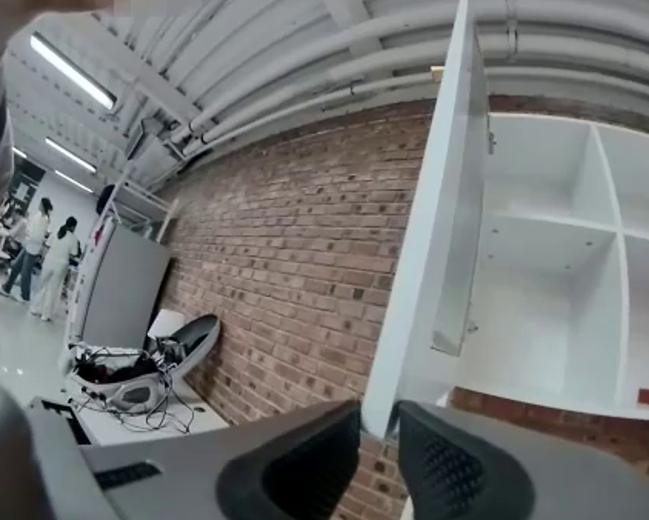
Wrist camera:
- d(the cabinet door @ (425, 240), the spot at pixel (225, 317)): 1.28 meters
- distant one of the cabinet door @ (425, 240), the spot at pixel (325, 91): the spot at pixel (325, 91)
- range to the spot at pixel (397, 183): 0.92 meters
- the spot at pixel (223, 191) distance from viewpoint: 1.85 meters
